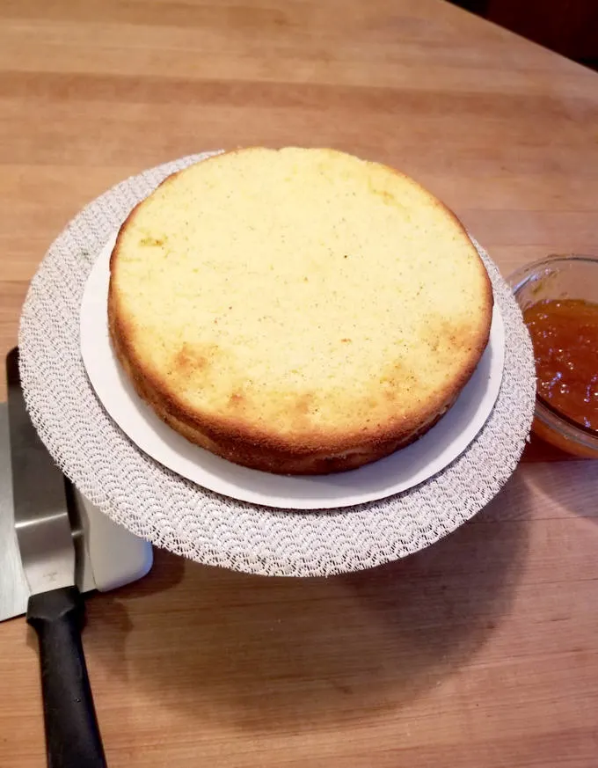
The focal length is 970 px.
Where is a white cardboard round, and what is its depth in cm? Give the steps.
Pixel: (260, 481)
Opposite edges: (95, 390), (464, 449)
Apparent span = sqrt((464 - 95)^2 + (449 - 390)^2) = 374 px
True span ≈ 21.9 cm
Depth = focal length * true span / apparent span = 970 * 21.9 / 374 = 56.8 cm
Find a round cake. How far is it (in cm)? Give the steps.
Pixel: (295, 309)
Opposite edges: (111, 285), (488, 330)
Apparent span = sqrt((488 - 111)^2 + (330 - 285)^2) = 380 px
True span ≈ 22.7 cm
Depth = focal length * true span / apparent span = 970 * 22.7 / 380 = 57.9 cm
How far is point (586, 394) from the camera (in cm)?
67.7
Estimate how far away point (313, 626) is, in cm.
60.0
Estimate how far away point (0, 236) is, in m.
0.740
